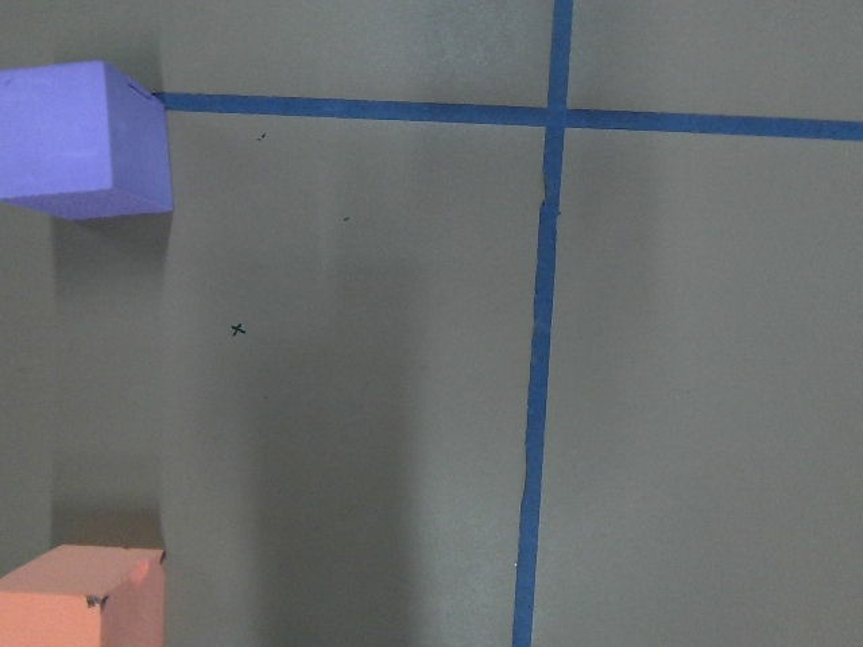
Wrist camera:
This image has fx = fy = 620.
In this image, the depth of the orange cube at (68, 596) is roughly 284 mm.
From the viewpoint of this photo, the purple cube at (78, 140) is 284 mm away.
